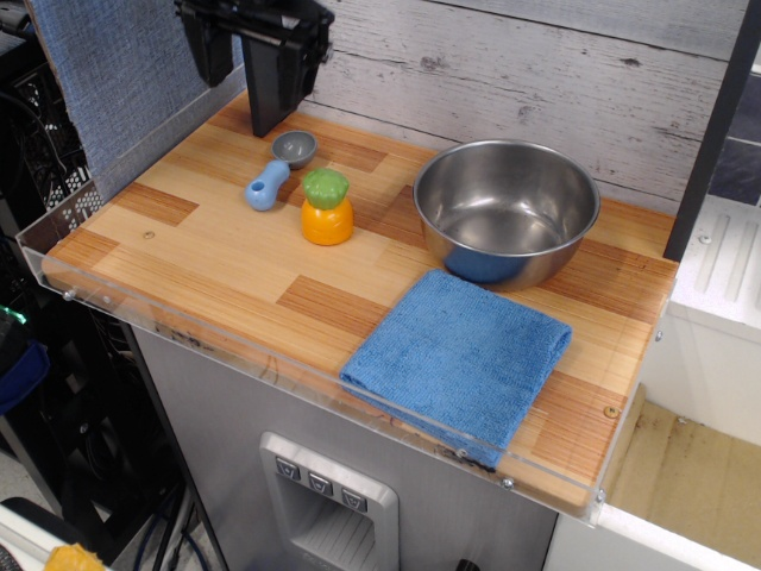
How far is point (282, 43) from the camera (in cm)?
42.7
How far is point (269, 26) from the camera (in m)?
0.428
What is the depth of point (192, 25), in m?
0.433
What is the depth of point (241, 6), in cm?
40.9
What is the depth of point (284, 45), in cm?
41.7
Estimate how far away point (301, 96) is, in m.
0.441
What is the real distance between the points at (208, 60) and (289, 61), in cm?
6.2
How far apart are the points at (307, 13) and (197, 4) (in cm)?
7.3
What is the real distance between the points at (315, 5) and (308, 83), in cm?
5.6
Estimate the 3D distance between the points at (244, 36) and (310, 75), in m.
0.046
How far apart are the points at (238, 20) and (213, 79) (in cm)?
4.8
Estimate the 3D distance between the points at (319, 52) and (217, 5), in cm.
7.4
